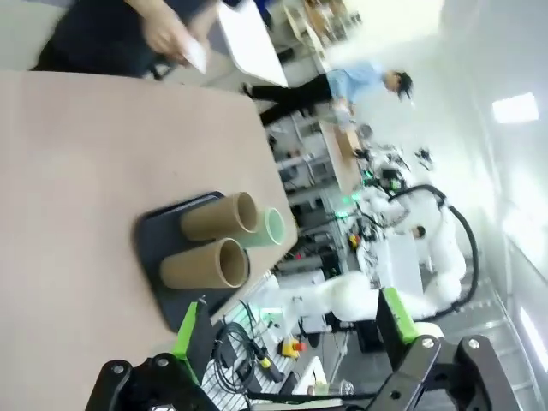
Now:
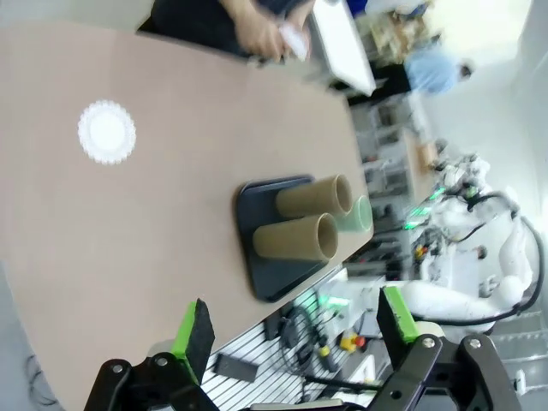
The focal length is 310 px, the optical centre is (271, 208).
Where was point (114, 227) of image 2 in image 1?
[11, 287]
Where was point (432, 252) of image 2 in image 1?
[367, 239]
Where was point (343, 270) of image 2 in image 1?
[273, 276]
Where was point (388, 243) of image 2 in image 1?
[322, 236]
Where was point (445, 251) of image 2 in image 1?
[382, 235]
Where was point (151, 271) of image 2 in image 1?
[56, 325]
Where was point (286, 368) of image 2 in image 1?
[228, 388]
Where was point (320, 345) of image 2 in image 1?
[259, 358]
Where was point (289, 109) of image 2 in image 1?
[189, 123]
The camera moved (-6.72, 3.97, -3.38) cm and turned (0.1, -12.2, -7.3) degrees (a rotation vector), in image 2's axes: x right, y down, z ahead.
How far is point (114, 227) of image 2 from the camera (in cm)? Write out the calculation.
Match in image 1: (11, 287)
Lens distortion: too large to triangulate
Depth by eye ~ 40.9 cm
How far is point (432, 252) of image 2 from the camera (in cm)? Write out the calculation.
Match in image 1: (367, 239)
Lens distortion: too large to triangulate
Depth by eye ~ 260.6 cm
